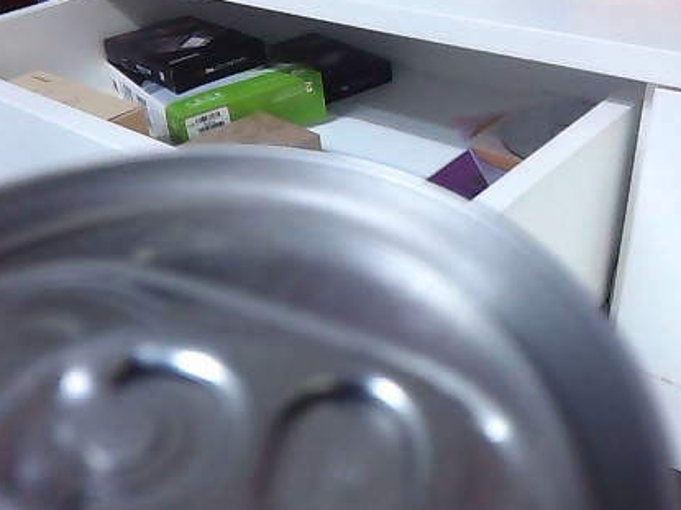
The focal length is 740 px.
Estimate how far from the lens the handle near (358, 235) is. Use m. no handle visible
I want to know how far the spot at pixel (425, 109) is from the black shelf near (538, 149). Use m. not found
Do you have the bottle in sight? no
